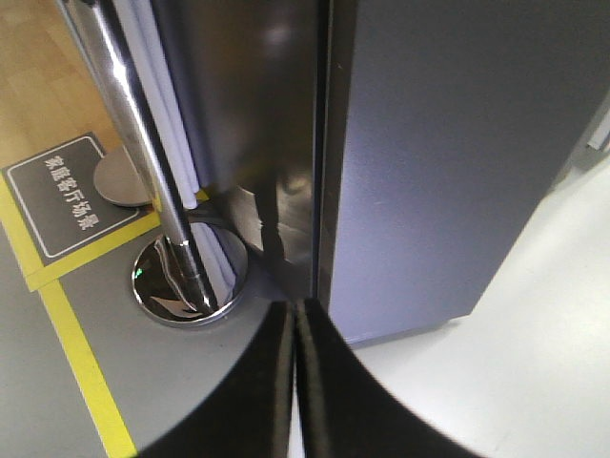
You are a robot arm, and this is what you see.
Of the two, the point at (122,247) and the point at (371,322), which is closest to the camera? Answer: The point at (371,322) is closer.
How much distance separates the camera from the point at (522,263)? A rough figure will do. Answer: 4 feet, roughly.
need distance the point at (522,263) to the point at (122,247)
A rough figure will do. Answer: It's about 4 feet.
whether the point at (549,426) is farther from the viewer than the point at (560,162) Answer: Yep.
Distance of the point at (245,308) from the lens? A rough figure will do. Answer: Looks like 4 feet.
Guess how far the point at (223,193) is from the lens. A rough figure will do. Answer: I'd say 4 feet.
Measure how far the point at (549,426) and the point at (223,193) are from each other. A rough figure will do. Answer: The distance is about 3 feet.
